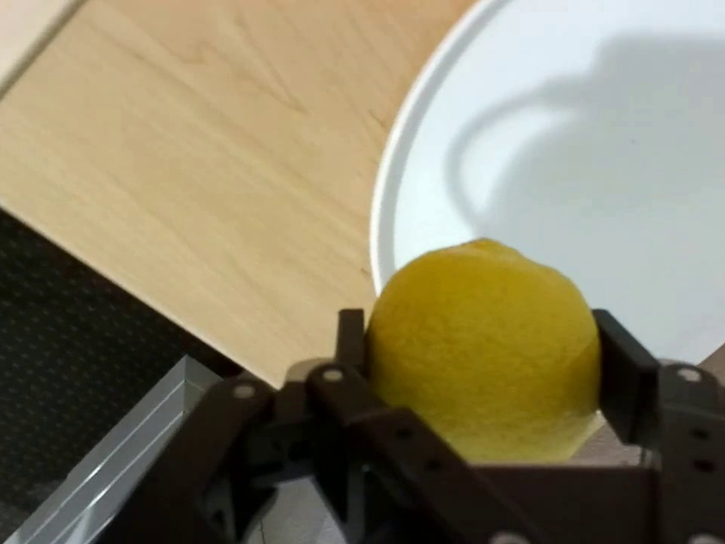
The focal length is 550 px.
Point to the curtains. no curtains visible
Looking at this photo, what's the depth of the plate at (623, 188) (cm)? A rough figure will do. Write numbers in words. twenty-eight centimetres
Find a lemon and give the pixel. (483, 351)
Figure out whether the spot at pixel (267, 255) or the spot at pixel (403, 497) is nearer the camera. the spot at pixel (403, 497)
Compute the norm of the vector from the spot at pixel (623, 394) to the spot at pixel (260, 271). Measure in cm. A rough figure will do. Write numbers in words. seventeen centimetres
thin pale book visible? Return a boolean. false
